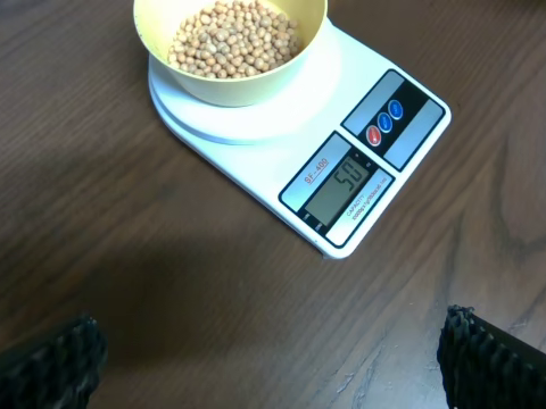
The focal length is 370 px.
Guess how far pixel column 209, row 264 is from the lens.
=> About 25.2 cm from the camera.
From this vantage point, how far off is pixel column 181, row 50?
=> 25.4 cm, roughly.
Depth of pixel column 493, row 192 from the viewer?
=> The depth is 27.2 cm.
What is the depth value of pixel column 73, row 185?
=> Depth: 27.2 cm.
